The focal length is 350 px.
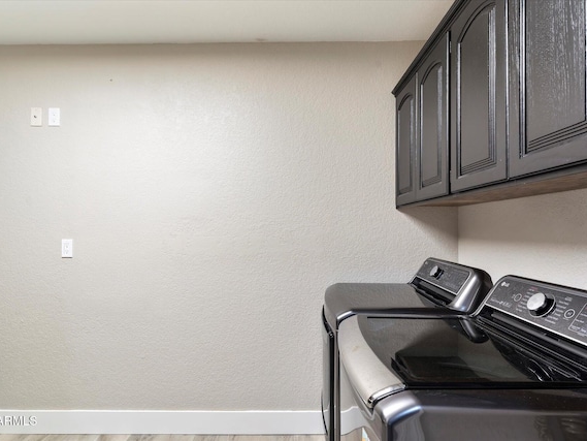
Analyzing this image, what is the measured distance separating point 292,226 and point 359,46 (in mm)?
1138

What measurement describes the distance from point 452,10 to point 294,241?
1.34 m

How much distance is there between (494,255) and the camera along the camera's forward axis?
1.69 meters

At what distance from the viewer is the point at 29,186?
2.11m

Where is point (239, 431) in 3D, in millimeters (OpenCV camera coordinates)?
(-316, 1240, 2066)

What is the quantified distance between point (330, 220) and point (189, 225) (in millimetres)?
848

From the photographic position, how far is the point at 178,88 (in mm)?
2116

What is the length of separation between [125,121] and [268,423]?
199 cm

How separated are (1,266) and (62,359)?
0.67m

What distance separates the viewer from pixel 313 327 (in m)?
2.10

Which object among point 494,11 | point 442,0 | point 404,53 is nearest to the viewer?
point 494,11

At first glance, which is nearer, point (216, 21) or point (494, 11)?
point (494, 11)

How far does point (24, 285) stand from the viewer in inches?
83.2

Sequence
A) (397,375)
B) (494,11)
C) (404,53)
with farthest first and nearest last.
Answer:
(404,53), (494,11), (397,375)

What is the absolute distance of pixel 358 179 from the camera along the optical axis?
2.09m

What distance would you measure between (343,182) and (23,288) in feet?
6.66

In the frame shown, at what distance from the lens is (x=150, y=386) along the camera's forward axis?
210cm

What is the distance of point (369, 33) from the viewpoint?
1991 millimetres

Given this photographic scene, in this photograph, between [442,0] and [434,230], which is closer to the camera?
[442,0]

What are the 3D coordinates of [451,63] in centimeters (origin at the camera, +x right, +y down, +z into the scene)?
(58, -58, 130)

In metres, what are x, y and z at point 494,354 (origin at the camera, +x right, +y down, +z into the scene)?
(0.52, 0.35, 0.91)

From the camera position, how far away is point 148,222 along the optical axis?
211 cm

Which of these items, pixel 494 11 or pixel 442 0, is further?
pixel 442 0
